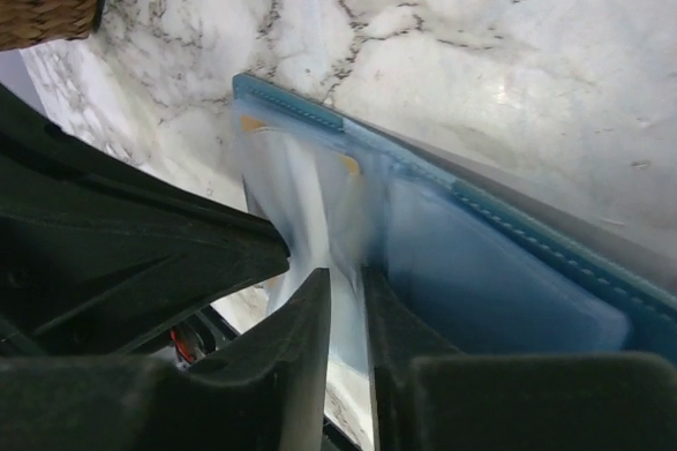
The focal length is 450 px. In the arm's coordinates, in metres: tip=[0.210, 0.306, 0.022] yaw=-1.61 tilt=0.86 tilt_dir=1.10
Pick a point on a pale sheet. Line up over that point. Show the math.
Pale sheet: at (306, 215)
Spot straight below the gripper: (353, 273)
Error right in the picture ~ -0.024 m
Error up in the picture ~ 0.013 m
Picture right, in the arm's axes = (cos(yaw), sin(yaw)) = (cos(-1.61), sin(-1.61)) = (-0.039, -0.999)
Picture up, in the arm's axes = (-sin(yaw), cos(yaw)) = (0.999, -0.039)
Move = error right * picture right + error up * picture up = -0.024 * (-0.039, -0.999) + 0.013 * (0.999, -0.039) = (0.014, 0.023) m
New position = tip + move = (0.210, 0.306) + (0.014, 0.023) = (0.224, 0.329) m
Distance to move = sqrt(0.014**2 + 0.023**2) = 0.027 m
Lined up to begin with (within 0.02 m)? 0.027 >= 0.02, so no
